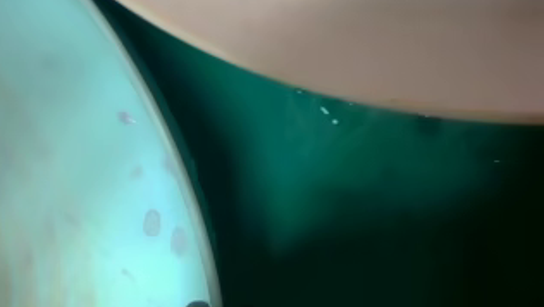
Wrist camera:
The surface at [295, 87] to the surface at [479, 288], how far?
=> Approx. 4cm.
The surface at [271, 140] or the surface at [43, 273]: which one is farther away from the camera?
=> The surface at [43, 273].
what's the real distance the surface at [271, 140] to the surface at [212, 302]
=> Approx. 3cm.
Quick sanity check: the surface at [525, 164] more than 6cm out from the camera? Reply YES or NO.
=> YES.
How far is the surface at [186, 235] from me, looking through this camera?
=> Approx. 11cm.
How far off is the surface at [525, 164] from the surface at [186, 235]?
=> Approx. 6cm.
